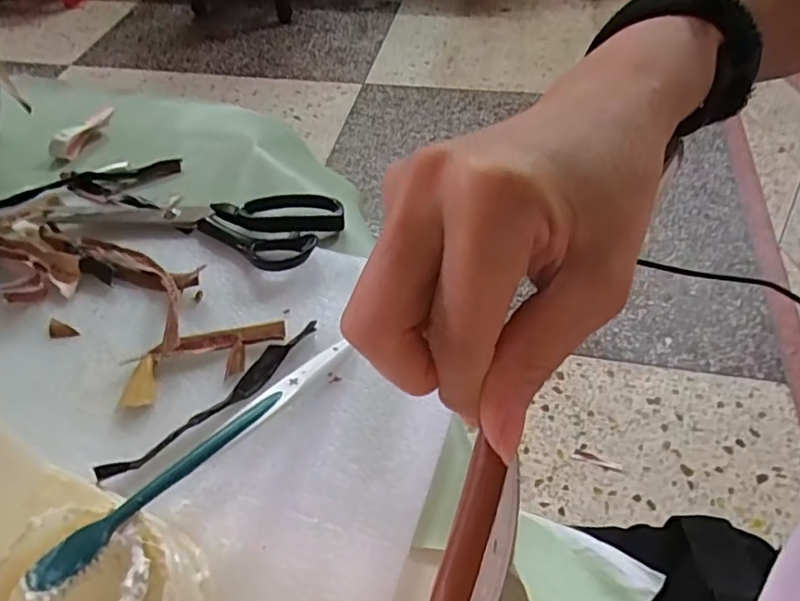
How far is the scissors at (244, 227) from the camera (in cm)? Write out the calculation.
Edges: (50, 218), (344, 212)
True size across the view ≈ 21.4 cm
Size in pixels = sqrt((344 - 50)^2 + (218 - 212)^2) = 294 px
Focal length ≈ 600 px
Depth = focal length * true size / size in pixels = 600 * 21.4 / 294 = 43.7 cm
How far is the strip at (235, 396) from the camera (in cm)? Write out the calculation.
Edges: (97, 482), (316, 329)
True size across the view ≈ 14.5 cm
Size in pixels = sqrt((316 - 97)^2 + (482 - 329)^2) = 267 px
Depth = focal length * true size / size in pixels = 600 * 14.5 / 267 = 32.6 cm
